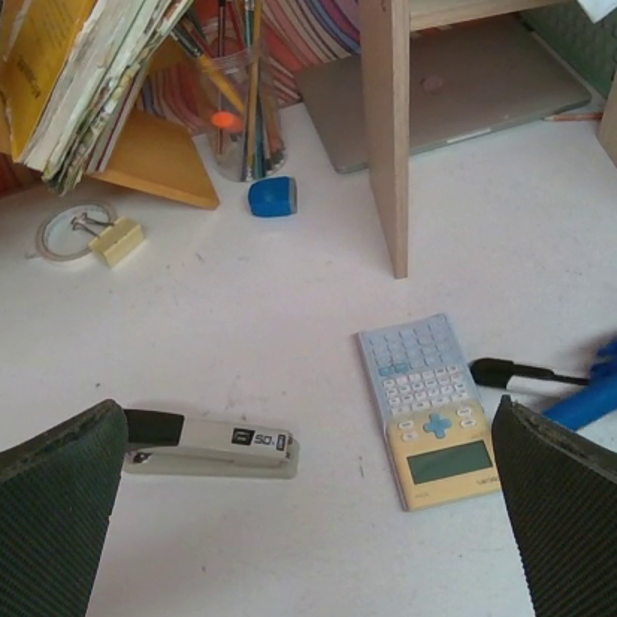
**Is the calculator less than 240 mm from where the fingers end?**
Nope

**I need to know whether the stapler is less than 540 mm from the hand's fingertips.**
Yep

